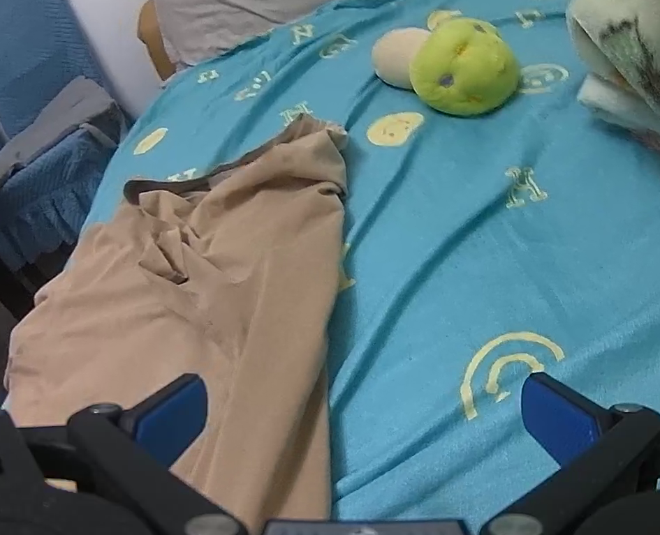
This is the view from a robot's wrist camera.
- From where this photo was taken, how far away is the spot at 130,44? Measure in centimeters.
= 128.1
- From where this photo was taken, how far away is the spot at 260,370? Measure in centimeters.
= 33.6
- From where this photo was taken, how far away is the spot at 126,77? Measure in centimeters.
= 134.7
- From where this photo was taken, how far away is the spot at 394,6? Measure in centimeters.
= 90.3
- From where this photo was taken, how far away is the spot at 64,178? Measure in centimeters.
= 106.9
- From where this photo was taken, how far away is the spot at 46,366? Measure in centimeters.
= 45.8
- the depth at the spot at 158,54? Measure in centimeters.
= 116.6
